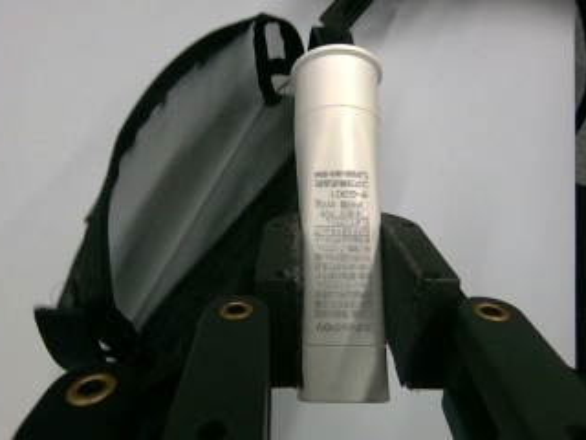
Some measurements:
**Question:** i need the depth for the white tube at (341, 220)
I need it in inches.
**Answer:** 4.1 inches

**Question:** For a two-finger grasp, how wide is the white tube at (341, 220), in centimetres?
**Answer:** 2.1 centimetres

